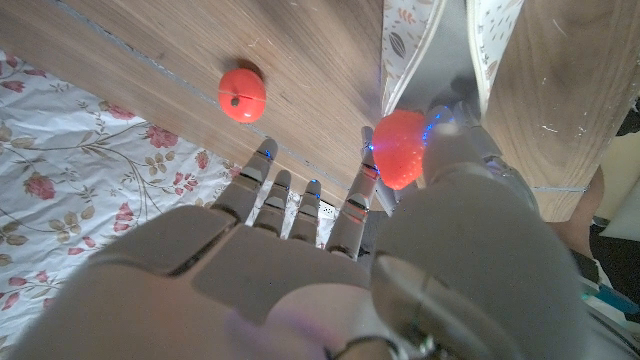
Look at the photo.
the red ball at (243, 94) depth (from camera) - 25.9 centimeters
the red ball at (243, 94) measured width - 5.4 centimeters
